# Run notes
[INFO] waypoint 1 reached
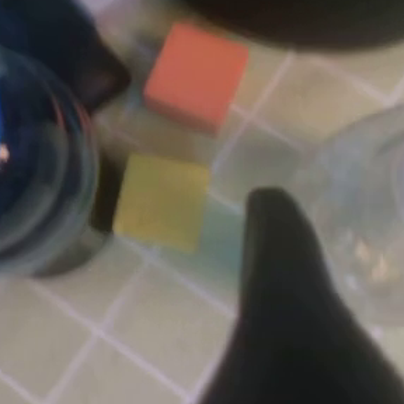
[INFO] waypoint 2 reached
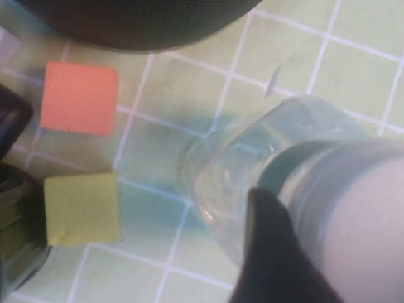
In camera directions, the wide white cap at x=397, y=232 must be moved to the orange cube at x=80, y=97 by 9 centimetres left, 4 centimetres up and 17 centimetres forward.
